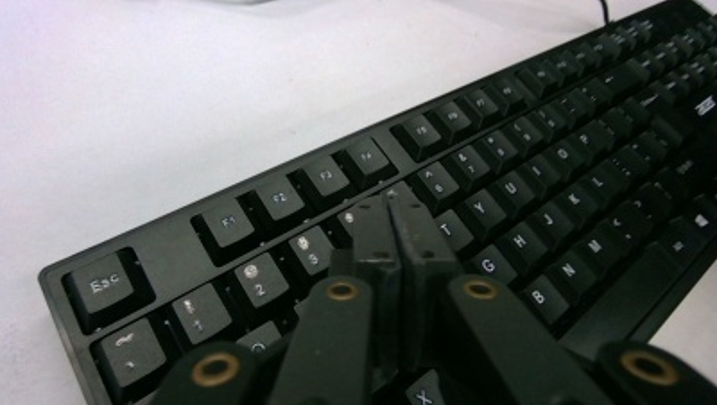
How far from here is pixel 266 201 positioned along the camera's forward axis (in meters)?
0.13

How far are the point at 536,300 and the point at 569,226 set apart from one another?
0.04 m

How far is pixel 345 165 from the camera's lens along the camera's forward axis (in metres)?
0.15

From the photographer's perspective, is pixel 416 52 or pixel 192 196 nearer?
pixel 192 196

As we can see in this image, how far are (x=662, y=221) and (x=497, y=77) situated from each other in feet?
0.33

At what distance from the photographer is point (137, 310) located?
0.361 ft

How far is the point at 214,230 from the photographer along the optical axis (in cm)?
12.2

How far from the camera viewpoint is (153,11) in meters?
0.20

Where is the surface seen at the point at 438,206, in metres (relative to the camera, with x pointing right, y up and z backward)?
(0.030, -0.002, -0.148)

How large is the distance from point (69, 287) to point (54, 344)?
2.4 cm

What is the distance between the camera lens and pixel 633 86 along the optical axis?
217 mm

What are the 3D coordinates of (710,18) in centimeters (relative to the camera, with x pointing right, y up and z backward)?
(25.2, 13.1, -27.9)

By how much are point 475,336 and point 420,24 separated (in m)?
0.23

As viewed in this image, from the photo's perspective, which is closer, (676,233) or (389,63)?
(676,233)

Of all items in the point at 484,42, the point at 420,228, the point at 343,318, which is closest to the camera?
the point at 343,318

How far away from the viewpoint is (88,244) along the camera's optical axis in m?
0.13

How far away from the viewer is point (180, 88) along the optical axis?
6.91 inches

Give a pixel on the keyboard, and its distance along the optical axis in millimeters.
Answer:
(529, 165), 167 millimeters
